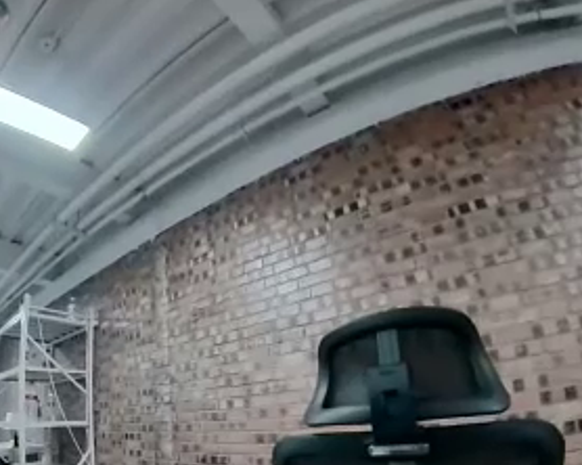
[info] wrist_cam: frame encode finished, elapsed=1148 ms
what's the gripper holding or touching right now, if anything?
nothing that i can see
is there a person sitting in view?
no, there's nobody in view.
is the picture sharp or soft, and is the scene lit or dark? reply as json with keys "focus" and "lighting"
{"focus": "soft", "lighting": "lit"}
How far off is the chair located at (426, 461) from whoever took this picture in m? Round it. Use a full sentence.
The distance between the lens and the chair located at (426, 461) is 0.4 m.
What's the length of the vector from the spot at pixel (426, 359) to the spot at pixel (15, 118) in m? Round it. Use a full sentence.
The 3D distance between the spot at pixel (426, 359) and the spot at pixel (15, 118) comes to 1.8 m.
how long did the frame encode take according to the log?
1148 ms
